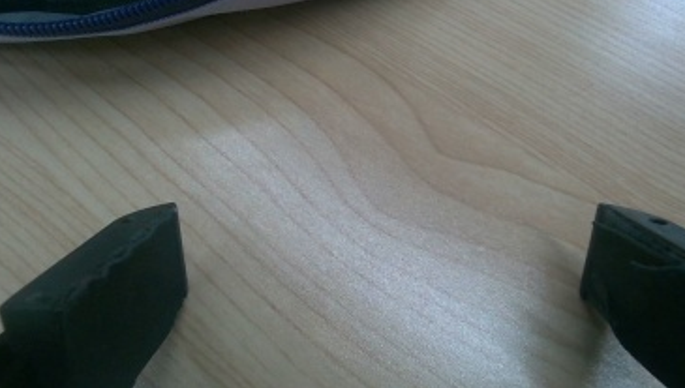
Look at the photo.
In the real scene, pixel column 29, row 134 and pixel column 289, row 66 are separated by 7.8 cm, point to point.
The camera's distance to pixel column 284, row 370 comes out to 8.9 cm.
Measured from the camera, pixel column 400, row 195 is 10.8 cm away.
Relative to the camera, pixel column 289, row 66 sits at a depth of 12.8 cm.
The z-distance from the camera to pixel column 554, row 105 is 12.0 cm.
The image puts pixel column 29, row 134 at a depth of 11.8 cm.
The camera's distance to pixel column 128, row 143 comes out to 11.6 cm.
The z-distance from the camera to pixel column 321, row 124 is 11.8 cm.
